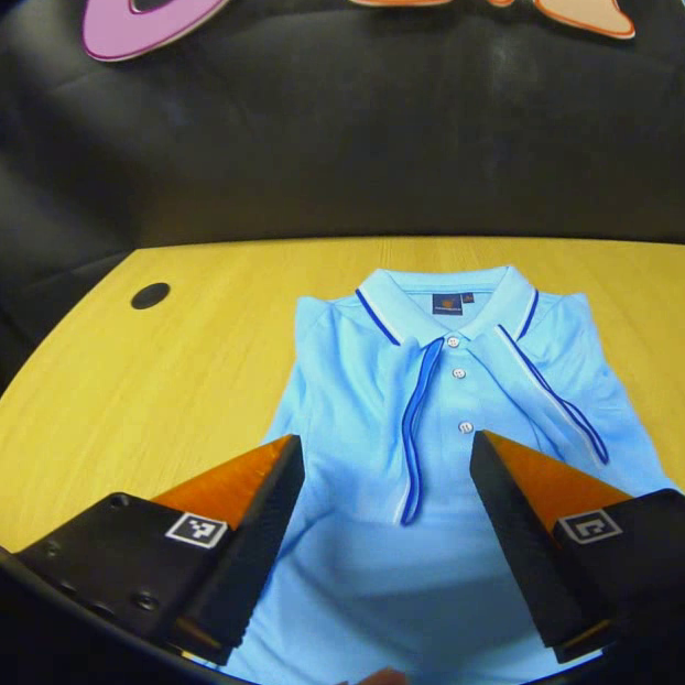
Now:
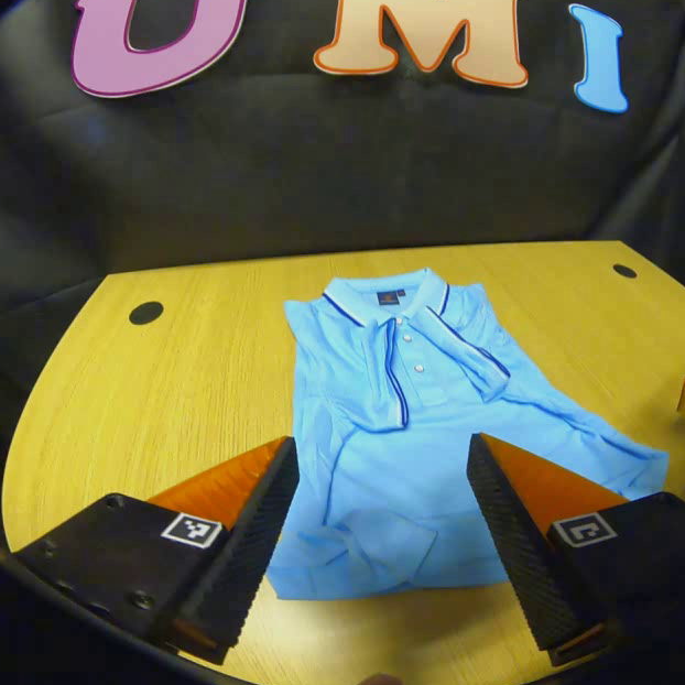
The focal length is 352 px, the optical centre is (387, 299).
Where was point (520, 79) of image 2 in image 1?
[625, 29]
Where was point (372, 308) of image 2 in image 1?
[419, 318]
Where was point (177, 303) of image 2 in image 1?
[186, 287]
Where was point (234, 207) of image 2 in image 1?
[262, 176]
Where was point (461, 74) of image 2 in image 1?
[548, 12]
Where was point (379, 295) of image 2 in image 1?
[435, 299]
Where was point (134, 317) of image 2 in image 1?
[137, 300]
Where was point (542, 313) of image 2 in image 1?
[663, 345]
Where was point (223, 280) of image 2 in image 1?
[247, 265]
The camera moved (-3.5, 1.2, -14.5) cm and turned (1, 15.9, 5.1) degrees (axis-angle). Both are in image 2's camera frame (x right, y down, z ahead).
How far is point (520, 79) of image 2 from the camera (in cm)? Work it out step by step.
Match in image 1: (625, 29)
Lens distortion: too large to triangulate
Depth by eye ≈ 41.3 cm
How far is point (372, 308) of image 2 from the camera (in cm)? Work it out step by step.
Match in image 1: (419, 318)
Lens distortion: small
Corrected for the turn = (419, 318) rotated by (-1, -15.9, -5.1) degrees = (322, 326)
Parallax in x = 322 − 372 = -50 px
Pixels from centre = 322 − 387 = -65 px
Depth = (focal length × move right − pixels from centre × move ahead) / parallax = (352 × (-3.5) − (-65) × (-14.5)) / (-50) = (-1232 − 942.5) / (-50) = -2174.5 / (-50) = 43.5 cm
